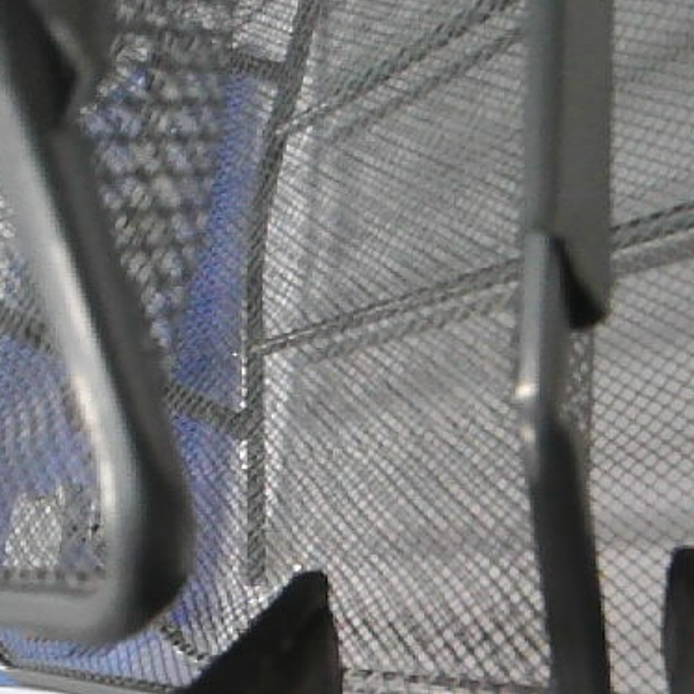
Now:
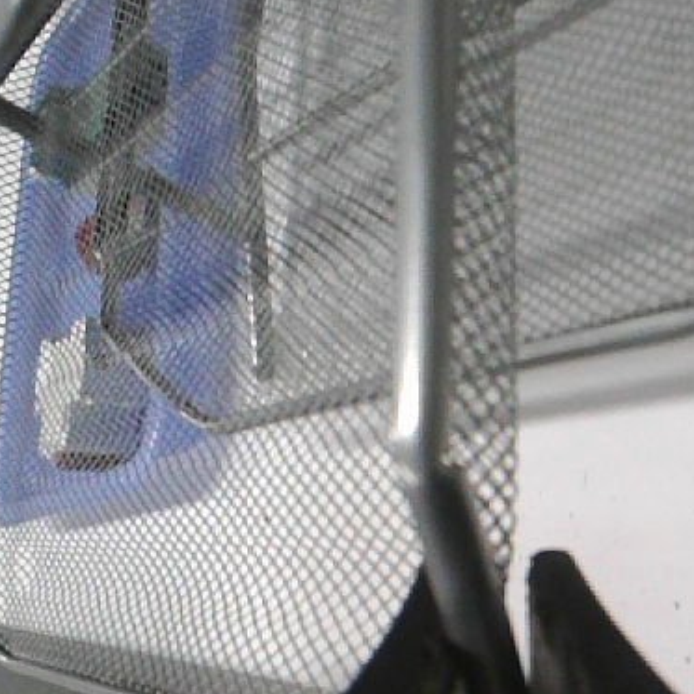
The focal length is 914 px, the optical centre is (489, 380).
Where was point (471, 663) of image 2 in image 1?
on the gripper
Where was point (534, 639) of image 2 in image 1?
on the gripper
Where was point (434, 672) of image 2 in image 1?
on the gripper
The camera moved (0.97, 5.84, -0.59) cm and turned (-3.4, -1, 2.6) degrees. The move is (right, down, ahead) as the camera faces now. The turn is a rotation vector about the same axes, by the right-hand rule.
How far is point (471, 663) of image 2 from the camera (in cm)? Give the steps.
Match in image 1: it moves with the camera, so can't triangulate
Estimated depth: about 8.7 cm
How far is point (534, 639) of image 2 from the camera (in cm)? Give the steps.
Match in image 1: it moves with the camera, so can't triangulate
Estimated depth: about 9.4 cm
